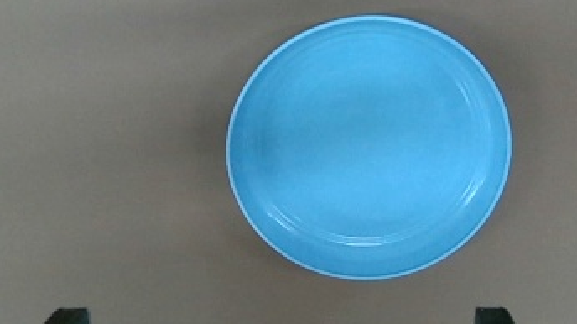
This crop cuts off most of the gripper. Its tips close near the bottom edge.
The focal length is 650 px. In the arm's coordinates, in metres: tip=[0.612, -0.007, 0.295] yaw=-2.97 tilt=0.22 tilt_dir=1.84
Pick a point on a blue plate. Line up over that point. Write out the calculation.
Blue plate: pixel (371, 128)
Where the gripper would land: (300, 41)
Error right in the image ≈ 0.048 m
Error up in the image ≈ -0.067 m
Image right, in the arm's axes = (cos(yaw), sin(yaw)) = (cos(-2.97), sin(-2.97)) = (-0.985, -0.171)
Image up, in the arm's axes = (-sin(yaw), cos(yaw)) = (0.171, -0.985)
Move = error right × image right + error up × image up = 0.048 × (-0.985, -0.171) + (-0.067) × (0.171, -0.985) = (-0.059, 0.058) m
New position = tip + move = (0.612, -0.007) + (-0.059, 0.058) = (0.553, 0.051) m
Distance to move = √((-0.059)² + 0.058²) = 0.083 m
Lined up before moving (within 0.02 m)? 0.083 ≥ 0.02, so no
